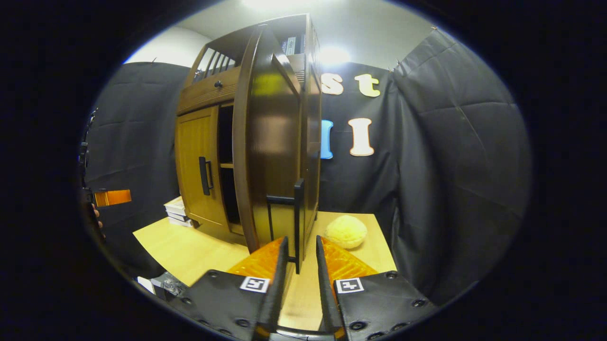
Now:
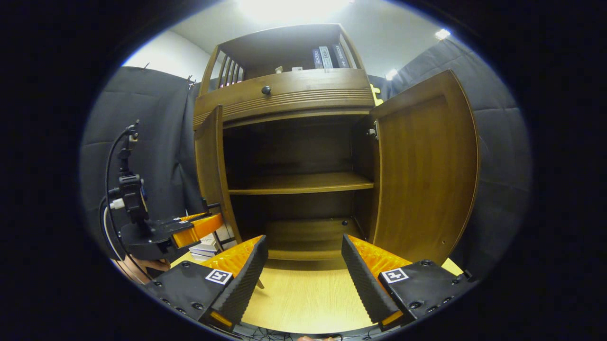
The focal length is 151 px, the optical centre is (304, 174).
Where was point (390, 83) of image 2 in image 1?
[391, 75]
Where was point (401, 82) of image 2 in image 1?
[401, 73]
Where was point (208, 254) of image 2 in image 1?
[180, 218]
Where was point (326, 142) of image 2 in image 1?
hidden
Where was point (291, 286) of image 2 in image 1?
[227, 255]
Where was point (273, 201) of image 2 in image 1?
hidden
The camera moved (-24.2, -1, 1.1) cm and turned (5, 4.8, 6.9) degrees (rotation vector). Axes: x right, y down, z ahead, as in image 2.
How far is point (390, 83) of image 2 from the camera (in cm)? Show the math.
Same point in image 1: (391, 75)
Lens distortion: too large to triangulate
Depth by eye ≈ 100.1 cm
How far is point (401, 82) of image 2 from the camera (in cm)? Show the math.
Same point in image 1: (401, 73)
Lens distortion: too large to triangulate
Depth by eye ≈ 82.6 cm
